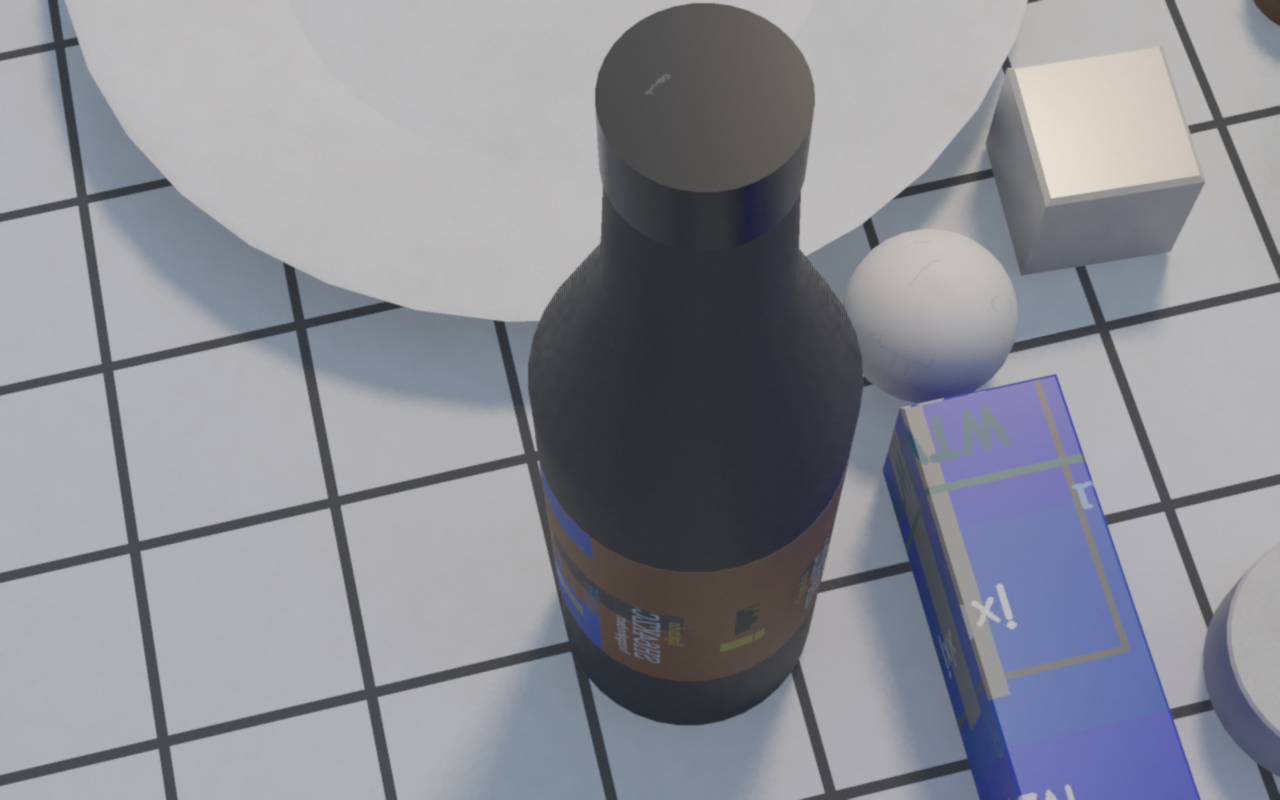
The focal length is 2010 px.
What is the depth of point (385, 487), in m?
0.498
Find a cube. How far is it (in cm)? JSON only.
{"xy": [1092, 159], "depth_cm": 48.7}
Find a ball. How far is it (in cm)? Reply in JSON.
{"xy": [931, 315], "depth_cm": 47.0}
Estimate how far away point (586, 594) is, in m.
0.410
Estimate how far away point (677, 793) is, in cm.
46.7
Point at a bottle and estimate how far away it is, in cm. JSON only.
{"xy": [695, 377], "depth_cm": 31.8}
